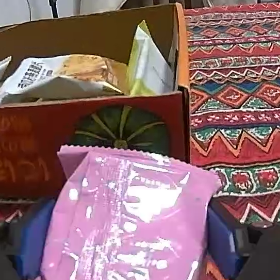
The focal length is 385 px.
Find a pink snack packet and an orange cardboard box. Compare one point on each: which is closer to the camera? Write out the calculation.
Pink snack packet: at (128, 228), depth ≈ 11.7 cm
Orange cardboard box: at (4, 151), depth ≈ 22.4 cm
Depths: 11.7 < 22.4
Answer: pink snack packet
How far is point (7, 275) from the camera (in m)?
0.07
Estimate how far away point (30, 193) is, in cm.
24.1
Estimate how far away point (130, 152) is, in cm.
14.2
